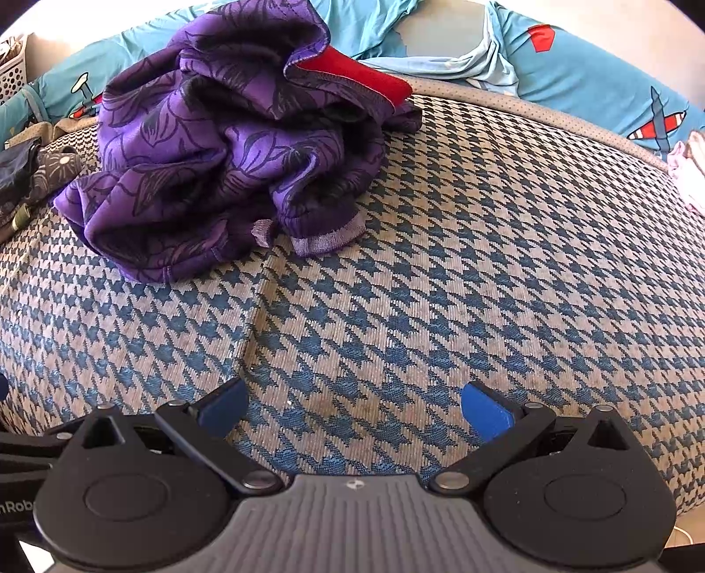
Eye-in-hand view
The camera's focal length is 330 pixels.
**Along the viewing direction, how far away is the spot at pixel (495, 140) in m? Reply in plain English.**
0.332 m from the camera.

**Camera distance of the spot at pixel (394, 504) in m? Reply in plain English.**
Its depth is about 0.051 m.

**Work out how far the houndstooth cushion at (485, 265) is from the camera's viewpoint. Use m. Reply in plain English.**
It's about 0.223 m away.

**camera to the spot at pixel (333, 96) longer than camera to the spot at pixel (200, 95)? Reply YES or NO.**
YES

